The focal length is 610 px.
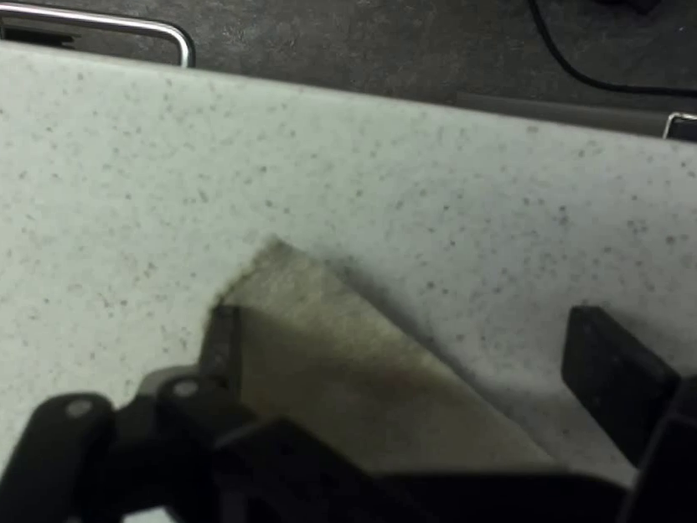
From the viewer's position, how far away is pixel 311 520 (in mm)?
80

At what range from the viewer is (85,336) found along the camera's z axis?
18.9 centimetres

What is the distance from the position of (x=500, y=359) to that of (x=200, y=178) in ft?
0.326

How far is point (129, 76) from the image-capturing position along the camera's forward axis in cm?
16.6

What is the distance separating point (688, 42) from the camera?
96.1 cm

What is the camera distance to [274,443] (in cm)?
9.3

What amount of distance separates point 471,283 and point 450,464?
0.052 metres

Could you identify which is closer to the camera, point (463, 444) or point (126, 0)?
point (463, 444)

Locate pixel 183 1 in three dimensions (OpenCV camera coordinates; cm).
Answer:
(-29.0, -45.7, 104.4)

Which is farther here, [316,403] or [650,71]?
[650,71]

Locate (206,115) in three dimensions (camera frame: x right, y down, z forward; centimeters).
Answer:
(-4.0, -4.1, 16.8)

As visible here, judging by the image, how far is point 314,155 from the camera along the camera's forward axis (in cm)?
16.8

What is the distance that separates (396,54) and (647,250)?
0.918 m

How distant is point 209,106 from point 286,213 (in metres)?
0.037

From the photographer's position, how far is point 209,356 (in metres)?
0.128

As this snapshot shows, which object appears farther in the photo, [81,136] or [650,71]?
[650,71]

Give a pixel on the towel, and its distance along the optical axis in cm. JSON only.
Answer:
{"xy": [363, 402], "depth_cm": 17.5}

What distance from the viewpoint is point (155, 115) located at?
0.553 feet
